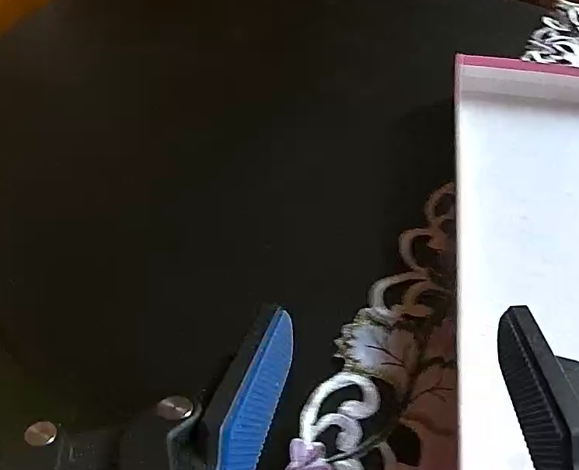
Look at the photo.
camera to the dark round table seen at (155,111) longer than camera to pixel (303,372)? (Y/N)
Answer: Y.
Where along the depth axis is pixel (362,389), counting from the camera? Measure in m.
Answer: Roughly 0.211 m from the viewpoint.
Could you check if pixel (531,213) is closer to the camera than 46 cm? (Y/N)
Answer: Y.
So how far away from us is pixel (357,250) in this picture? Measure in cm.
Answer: 26.2 cm or so.
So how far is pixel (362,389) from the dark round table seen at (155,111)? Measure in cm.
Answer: 28.1 cm or so.
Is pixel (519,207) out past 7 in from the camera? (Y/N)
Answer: Y.
